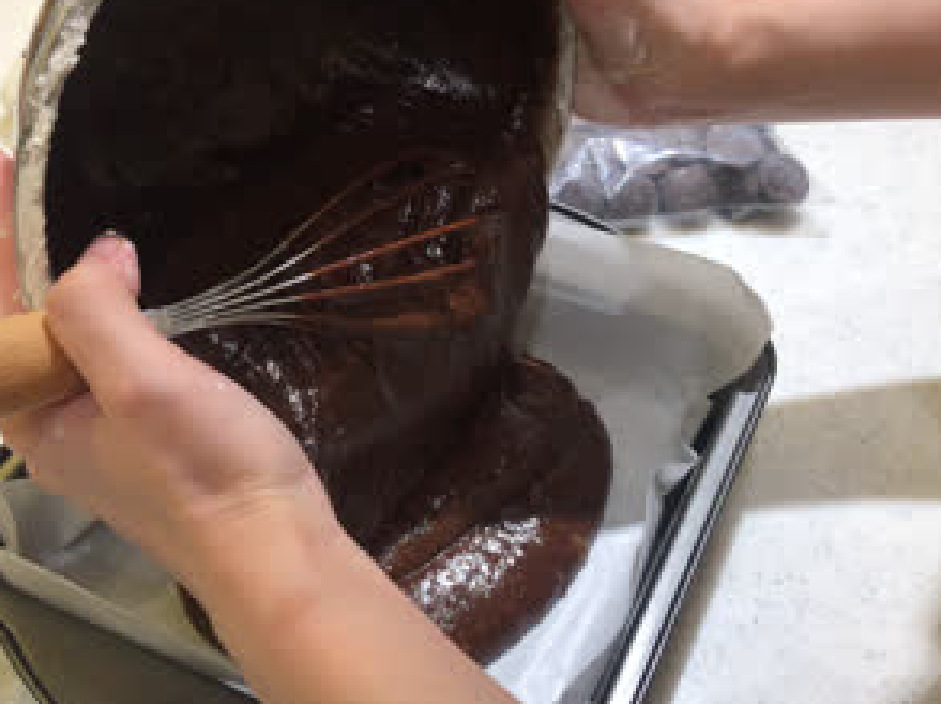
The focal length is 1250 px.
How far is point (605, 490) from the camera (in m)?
0.47
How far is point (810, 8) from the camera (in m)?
0.44
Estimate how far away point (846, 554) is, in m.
0.46
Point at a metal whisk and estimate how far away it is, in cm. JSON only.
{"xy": [306, 268], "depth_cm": 42.4}
